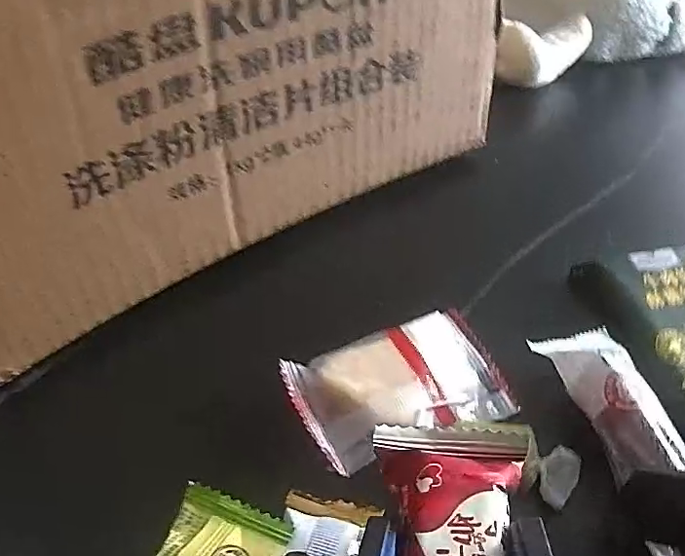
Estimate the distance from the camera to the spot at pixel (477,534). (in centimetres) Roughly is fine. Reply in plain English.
The range from the camera to the spot at pixel (477,534) is 10 centimeters.
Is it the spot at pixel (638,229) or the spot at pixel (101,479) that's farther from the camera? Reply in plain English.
Of the spot at pixel (638,229) and the spot at pixel (101,479), the more remote from the camera is the spot at pixel (638,229).
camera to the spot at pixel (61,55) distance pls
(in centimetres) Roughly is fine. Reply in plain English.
The spot at pixel (61,55) sits 15 centimeters from the camera.
